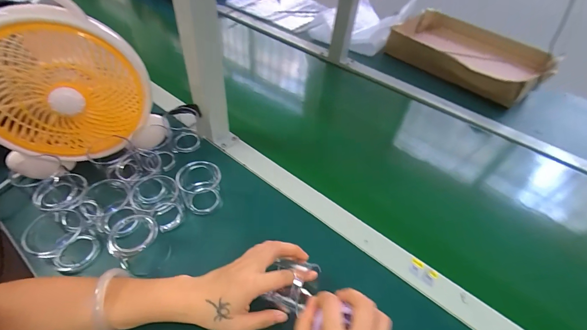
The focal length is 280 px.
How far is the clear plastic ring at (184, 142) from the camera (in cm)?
51.9
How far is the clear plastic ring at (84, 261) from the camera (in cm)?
36.6
